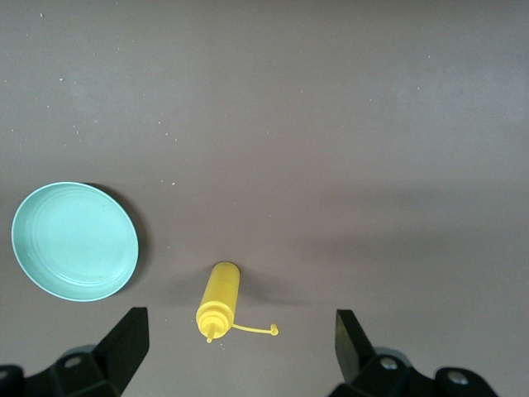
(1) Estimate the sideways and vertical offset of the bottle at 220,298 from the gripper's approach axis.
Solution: 45 mm to the left / 91 mm down
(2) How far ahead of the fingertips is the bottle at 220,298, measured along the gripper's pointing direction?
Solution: 229 mm
